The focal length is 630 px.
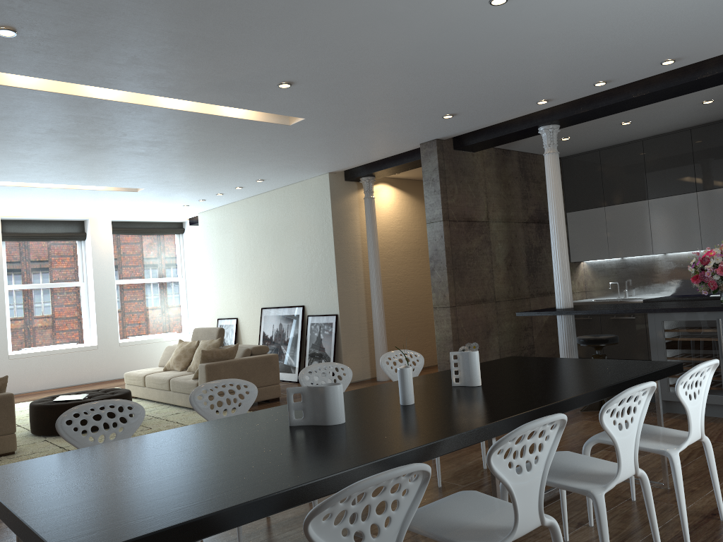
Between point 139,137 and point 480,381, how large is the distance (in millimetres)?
4540

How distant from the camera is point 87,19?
3661 millimetres

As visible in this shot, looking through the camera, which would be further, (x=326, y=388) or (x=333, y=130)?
(x=333, y=130)

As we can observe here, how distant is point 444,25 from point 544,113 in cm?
279

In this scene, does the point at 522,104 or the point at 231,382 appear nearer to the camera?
the point at 231,382

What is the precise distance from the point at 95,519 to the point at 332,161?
6828 millimetres

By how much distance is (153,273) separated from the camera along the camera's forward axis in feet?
41.4

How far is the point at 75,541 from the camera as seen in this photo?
1.53 meters

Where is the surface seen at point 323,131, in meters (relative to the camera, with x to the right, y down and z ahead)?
(-0.41, -1.47, 6.61)

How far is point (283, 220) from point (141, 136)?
12.1 ft

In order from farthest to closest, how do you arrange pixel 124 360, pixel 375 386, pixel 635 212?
pixel 124 360 → pixel 635 212 → pixel 375 386

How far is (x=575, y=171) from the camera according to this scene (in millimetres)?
8925

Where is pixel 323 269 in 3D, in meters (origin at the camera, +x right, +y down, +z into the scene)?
(-0.54, -0.03, 9.03)

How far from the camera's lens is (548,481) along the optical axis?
260cm

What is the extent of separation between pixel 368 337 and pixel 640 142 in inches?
178

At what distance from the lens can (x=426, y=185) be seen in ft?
24.5

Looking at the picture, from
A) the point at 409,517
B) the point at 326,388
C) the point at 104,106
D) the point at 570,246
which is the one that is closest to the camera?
the point at 409,517

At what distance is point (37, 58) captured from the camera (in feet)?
13.7

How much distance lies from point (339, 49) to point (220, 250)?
7.37 metres

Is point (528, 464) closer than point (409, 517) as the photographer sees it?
No

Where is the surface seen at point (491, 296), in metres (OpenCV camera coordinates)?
(1.62, 0.32, 7.78)

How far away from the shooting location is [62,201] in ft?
31.2

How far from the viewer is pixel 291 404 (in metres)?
2.70
